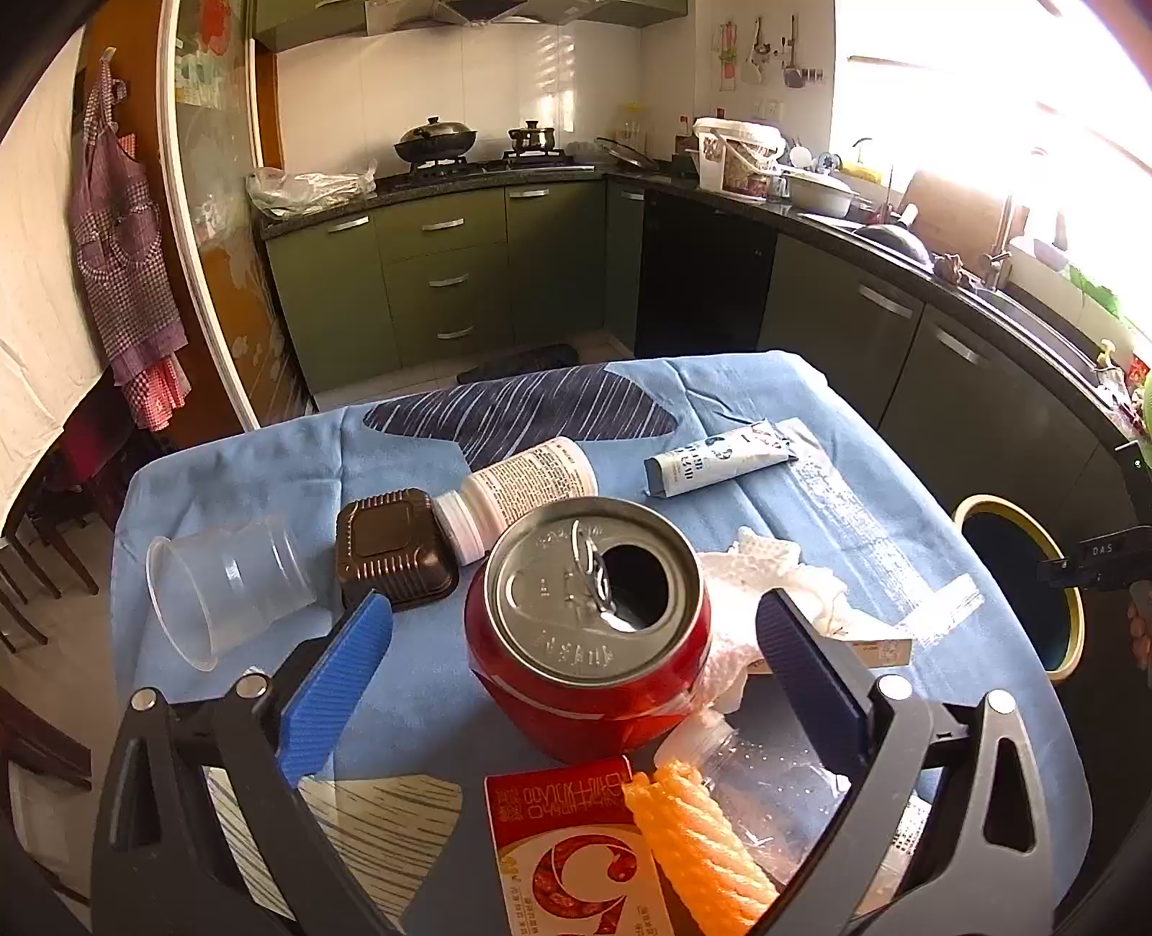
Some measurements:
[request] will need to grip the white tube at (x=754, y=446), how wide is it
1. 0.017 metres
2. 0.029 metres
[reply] 2
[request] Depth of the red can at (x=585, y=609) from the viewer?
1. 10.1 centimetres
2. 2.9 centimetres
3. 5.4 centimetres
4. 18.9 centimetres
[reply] 1
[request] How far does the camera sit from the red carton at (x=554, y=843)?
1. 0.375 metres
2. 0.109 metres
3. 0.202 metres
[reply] 2
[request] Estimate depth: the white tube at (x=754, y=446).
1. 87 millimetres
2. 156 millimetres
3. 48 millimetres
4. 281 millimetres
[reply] 4
